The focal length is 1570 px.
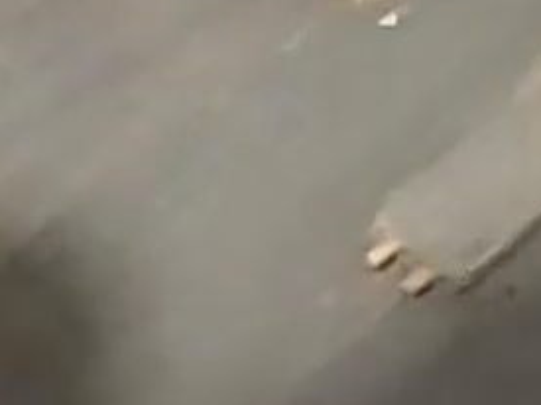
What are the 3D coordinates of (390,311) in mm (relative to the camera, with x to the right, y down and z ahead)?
(52, 48, 690)

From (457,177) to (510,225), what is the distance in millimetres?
33

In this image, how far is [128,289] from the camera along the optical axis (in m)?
0.66

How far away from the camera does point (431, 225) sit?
0.71 m

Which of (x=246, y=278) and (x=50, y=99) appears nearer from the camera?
(x=246, y=278)

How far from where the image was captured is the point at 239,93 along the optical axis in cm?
73.1

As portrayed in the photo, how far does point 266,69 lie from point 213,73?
0.03 m

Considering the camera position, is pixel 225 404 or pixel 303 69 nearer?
pixel 225 404

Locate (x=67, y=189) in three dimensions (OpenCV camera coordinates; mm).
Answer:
(-91, -6, 704)

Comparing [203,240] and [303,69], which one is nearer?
[203,240]

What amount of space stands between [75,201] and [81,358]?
0.08m

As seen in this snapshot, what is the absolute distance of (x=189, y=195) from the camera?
687 mm

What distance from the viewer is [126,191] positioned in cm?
69.5

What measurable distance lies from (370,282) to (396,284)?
12 mm

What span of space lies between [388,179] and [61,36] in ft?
0.60

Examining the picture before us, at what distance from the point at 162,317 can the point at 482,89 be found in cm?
21.8

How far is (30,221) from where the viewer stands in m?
0.69

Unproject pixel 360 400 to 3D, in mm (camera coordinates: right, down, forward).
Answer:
(38, 82, 656)

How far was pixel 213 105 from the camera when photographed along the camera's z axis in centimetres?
72.6

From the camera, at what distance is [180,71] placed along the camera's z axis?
0.75 m

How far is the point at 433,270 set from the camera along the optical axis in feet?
2.31
